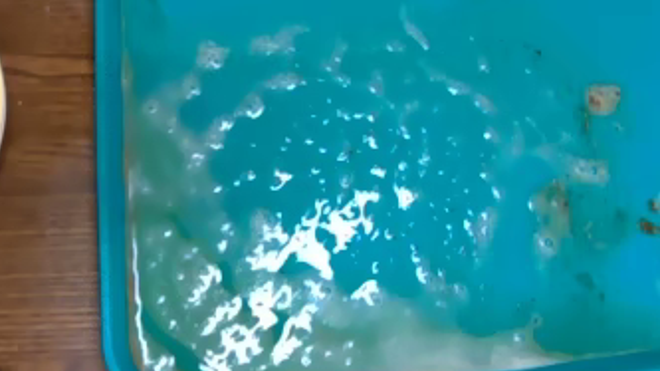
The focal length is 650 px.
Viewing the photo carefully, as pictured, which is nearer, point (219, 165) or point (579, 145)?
point (219, 165)

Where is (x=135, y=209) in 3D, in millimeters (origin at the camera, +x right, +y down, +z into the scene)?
(-98, 12, 321)

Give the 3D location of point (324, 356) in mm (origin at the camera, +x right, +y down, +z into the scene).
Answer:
(-3, 84, 320)

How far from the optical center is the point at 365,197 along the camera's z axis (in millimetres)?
353

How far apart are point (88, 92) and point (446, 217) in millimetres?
206

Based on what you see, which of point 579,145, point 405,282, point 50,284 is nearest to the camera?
point 50,284

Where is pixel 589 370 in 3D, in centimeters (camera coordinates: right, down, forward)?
(13.6, 9.7, 34.3)

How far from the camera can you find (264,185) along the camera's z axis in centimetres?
34.2

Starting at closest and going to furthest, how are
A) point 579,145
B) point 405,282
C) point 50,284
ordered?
point 50,284 → point 405,282 → point 579,145

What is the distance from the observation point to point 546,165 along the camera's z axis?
388 millimetres

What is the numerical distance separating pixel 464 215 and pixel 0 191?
244mm

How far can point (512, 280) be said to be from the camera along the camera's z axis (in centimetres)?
35.8

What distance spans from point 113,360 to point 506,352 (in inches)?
7.81

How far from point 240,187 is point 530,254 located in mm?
166

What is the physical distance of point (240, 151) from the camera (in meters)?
0.345

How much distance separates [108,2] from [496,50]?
0.234 m

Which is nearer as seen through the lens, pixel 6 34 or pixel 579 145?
pixel 6 34

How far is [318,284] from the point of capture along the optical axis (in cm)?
33.1

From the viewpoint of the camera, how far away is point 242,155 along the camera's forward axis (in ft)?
1.129

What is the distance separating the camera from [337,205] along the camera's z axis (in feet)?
1.141

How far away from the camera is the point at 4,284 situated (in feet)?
0.974

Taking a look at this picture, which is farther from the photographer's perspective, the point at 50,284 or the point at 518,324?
the point at 518,324

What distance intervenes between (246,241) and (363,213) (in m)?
0.065
